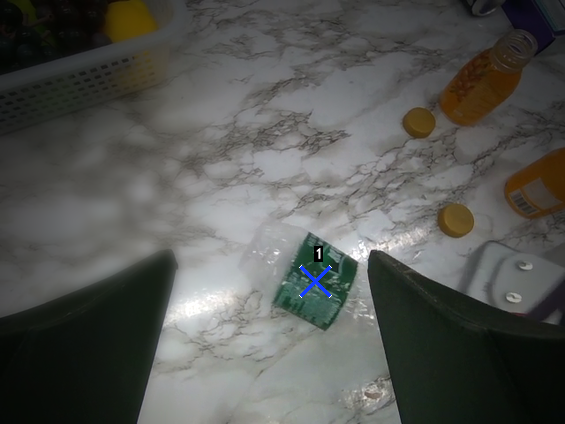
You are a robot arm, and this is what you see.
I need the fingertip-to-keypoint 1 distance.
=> That's about 14.3 cm.
